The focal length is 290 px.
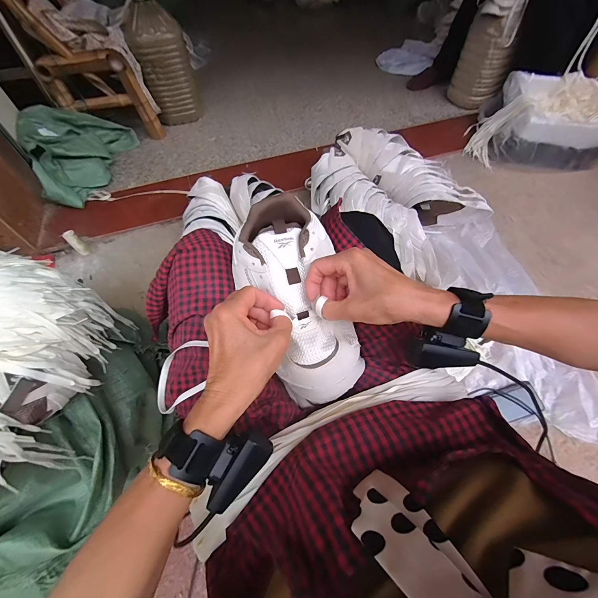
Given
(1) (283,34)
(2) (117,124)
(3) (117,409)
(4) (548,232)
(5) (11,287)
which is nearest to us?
(5) (11,287)

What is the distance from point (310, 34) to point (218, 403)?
264.3cm

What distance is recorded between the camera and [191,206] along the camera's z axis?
81.7 cm

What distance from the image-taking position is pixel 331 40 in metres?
1.999

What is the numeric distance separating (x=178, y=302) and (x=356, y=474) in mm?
271

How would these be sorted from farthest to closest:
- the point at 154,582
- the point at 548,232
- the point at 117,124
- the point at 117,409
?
the point at 117,124 → the point at 548,232 → the point at 117,409 → the point at 154,582

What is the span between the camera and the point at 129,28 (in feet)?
3.226

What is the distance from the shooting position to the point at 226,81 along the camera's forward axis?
4.700 ft

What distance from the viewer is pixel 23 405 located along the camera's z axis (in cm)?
32.7

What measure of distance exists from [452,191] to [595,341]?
0.698 m

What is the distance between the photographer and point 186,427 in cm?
23.9

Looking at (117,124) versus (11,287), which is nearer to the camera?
(11,287)

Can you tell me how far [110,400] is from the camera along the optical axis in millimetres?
525

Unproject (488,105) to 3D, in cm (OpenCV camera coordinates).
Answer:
(69.2, -70.3, 105.5)

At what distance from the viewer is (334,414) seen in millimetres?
326

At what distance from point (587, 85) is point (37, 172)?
179.0 cm

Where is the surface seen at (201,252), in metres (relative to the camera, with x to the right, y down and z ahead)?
(-0.128, -0.061, 0.379)

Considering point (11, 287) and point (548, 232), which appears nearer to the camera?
point (11, 287)

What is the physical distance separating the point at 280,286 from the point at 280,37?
2529 mm

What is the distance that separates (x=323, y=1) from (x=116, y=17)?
1489mm

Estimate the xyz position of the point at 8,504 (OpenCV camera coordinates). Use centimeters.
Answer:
(-38.6, 27.2, 38.4)

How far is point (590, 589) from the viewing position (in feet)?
0.447

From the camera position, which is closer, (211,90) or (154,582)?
(154,582)
